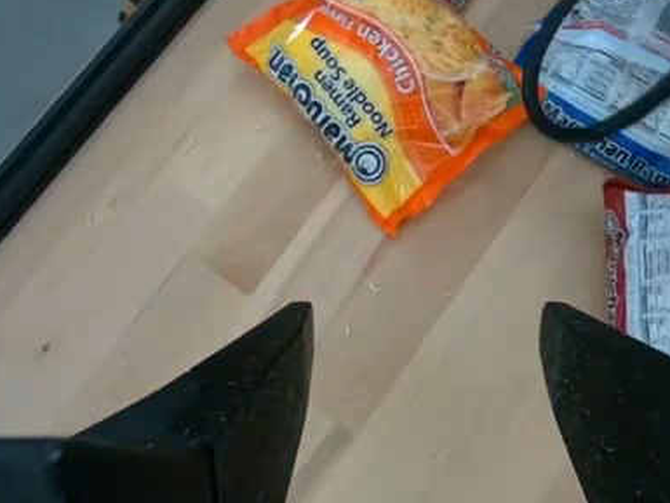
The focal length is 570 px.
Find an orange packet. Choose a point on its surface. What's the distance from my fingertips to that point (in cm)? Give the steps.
Where the fingertips would meet: pixel (424, 324), depth ≈ 11.0 cm
Orange packet: pixel (395, 79), depth ≈ 30.3 cm
Ahead = object depth - fingertip depth = 30.3 - 11.0 = 19.3 cm
Right of the fingertips ≈ 0.3 cm
Down from the fingertips ≈ -9.8 cm
Straight-line distance = √(ahead² + right² + down²) = √(19.3² + 0.3² + (-9.8)²) = 21.6 cm
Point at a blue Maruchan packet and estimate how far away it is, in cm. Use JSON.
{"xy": [632, 28], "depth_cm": 32.4}
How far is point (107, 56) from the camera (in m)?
0.350
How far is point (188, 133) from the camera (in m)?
0.351
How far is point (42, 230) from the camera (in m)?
0.342
